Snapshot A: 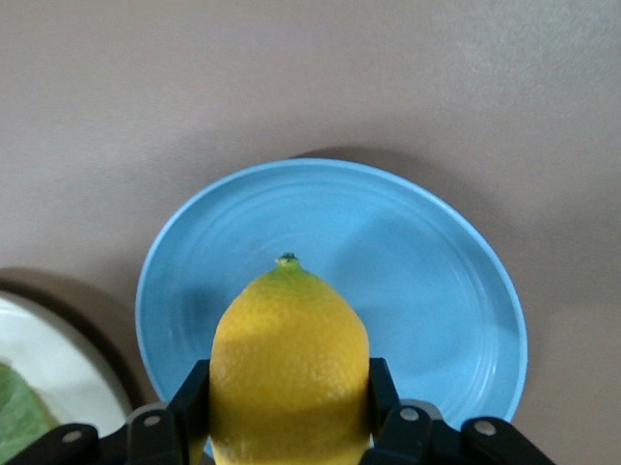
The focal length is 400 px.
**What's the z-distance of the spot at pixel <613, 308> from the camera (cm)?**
19.5 centimetres.

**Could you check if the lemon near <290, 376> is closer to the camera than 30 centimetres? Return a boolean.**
true

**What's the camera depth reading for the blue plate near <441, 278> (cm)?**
The camera is 19.8 centimetres from the blue plate near <441, 278>.

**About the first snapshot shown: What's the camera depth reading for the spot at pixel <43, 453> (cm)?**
That's 9.9 centimetres.

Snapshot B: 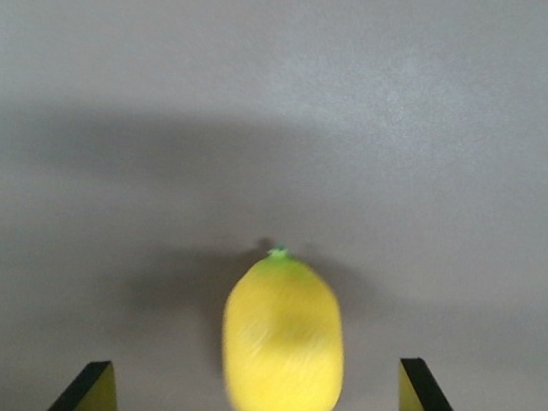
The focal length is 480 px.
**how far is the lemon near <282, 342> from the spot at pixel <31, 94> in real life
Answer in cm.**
The distance is about 19.1 centimetres.

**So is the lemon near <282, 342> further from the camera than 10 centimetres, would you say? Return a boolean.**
true

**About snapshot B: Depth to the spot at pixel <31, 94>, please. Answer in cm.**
Roughly 26.8 centimetres.

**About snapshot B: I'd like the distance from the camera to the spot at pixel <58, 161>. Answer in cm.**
The spot at pixel <58, 161> sits about 27.4 centimetres away.

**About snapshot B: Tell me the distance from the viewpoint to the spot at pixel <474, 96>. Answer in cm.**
Maybe 26.3 centimetres.

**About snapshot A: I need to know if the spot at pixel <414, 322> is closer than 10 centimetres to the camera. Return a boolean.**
false

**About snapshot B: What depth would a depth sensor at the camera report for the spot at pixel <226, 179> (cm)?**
That's 27.4 centimetres.

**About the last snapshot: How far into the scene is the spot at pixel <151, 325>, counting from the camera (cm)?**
The depth is 28.9 centimetres.

